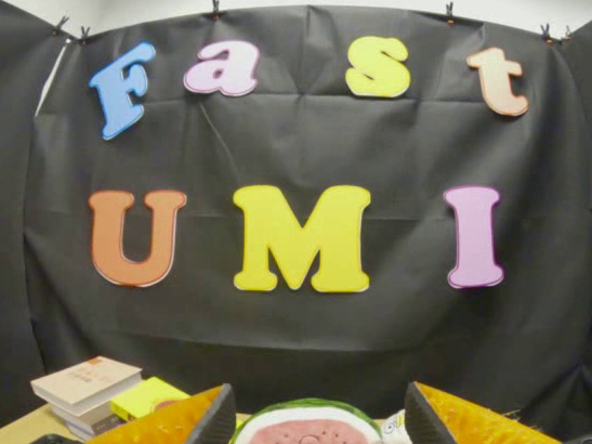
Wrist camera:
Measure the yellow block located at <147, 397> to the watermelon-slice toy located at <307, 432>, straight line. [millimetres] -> Roughly 358 millimetres.
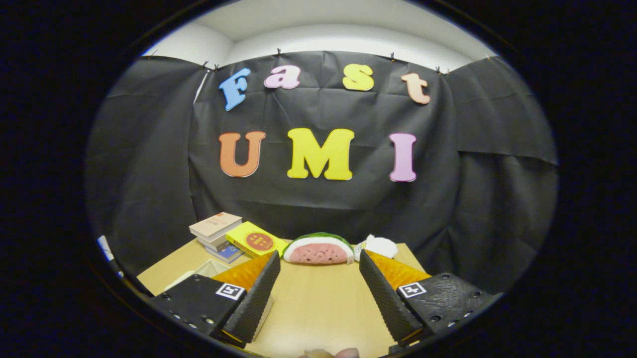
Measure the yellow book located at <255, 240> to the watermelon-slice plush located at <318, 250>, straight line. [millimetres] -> Roughly 281 millimetres.
